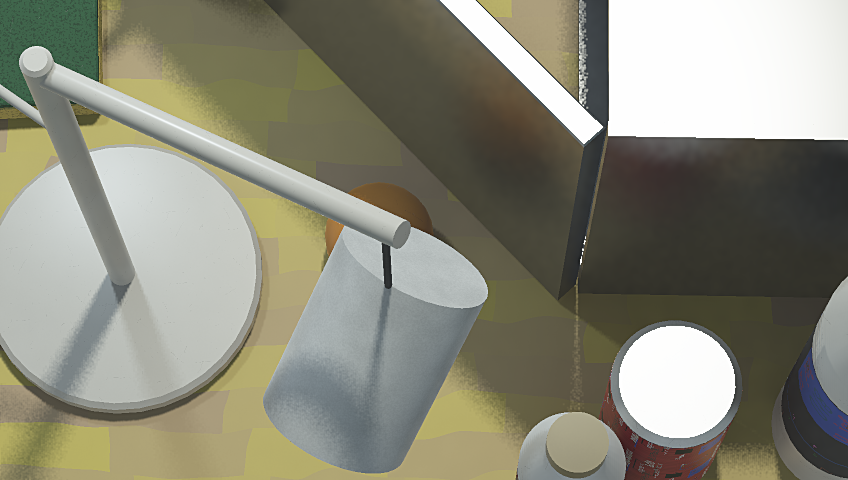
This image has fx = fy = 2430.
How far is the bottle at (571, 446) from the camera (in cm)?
120.3
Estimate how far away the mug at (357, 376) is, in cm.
111.3
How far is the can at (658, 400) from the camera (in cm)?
119.6
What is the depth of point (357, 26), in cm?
128.5
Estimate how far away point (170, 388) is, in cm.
132.6
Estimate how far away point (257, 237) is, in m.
1.367
